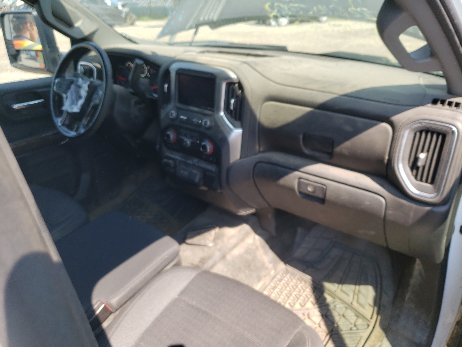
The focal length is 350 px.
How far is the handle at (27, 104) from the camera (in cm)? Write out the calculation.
Edge pixels: (11, 107), (44, 101)
True size ≈ 15.2 cm
Size in the image = √((44 − 11)² + (107 − 101)²) = 34 px
Distance from the camera = focal length × true size ÷ size in the image = 350 × 15.2 ÷ 34 = 156.5 cm
